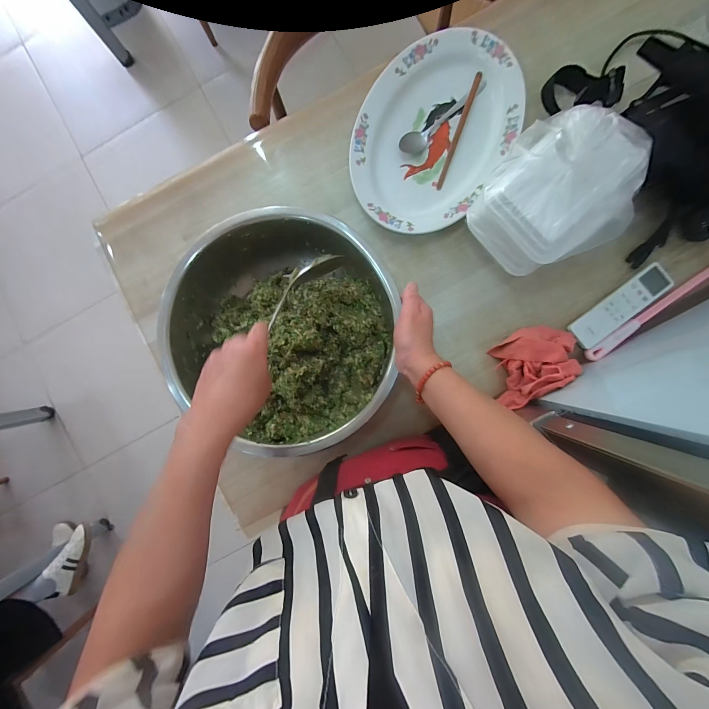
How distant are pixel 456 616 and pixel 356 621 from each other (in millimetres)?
60

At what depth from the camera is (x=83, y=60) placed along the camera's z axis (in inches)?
59.06

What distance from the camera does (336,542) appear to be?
0.809 feet

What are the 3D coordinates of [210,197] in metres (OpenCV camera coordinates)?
(-0.261, -0.283, 0.572)

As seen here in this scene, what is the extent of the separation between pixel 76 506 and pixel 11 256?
4.029 ft

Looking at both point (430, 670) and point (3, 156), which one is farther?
point (3, 156)

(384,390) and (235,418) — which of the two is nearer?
(235,418)

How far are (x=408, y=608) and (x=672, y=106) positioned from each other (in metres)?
0.733

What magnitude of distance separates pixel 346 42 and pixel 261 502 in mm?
1688

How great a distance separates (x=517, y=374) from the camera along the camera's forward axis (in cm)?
52.0

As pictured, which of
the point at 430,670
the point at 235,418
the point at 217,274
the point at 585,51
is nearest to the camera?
the point at 430,670

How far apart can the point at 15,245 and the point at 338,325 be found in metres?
1.997

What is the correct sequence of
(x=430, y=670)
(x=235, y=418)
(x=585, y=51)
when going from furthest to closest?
(x=585, y=51) → (x=235, y=418) → (x=430, y=670)

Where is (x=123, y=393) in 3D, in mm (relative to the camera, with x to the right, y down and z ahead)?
(-1179, 197, 1616)

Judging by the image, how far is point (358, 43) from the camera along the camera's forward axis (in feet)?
4.227

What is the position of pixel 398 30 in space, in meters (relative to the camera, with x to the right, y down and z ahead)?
(0.175, -1.293, 1.264)

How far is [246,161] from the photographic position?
0.584 meters

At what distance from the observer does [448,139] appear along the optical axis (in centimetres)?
54.3

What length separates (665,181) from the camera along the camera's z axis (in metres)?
0.492

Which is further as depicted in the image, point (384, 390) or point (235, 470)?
point (235, 470)

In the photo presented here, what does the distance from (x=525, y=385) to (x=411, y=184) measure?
386 millimetres

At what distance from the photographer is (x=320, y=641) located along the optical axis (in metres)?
0.190

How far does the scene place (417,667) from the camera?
6.17 inches
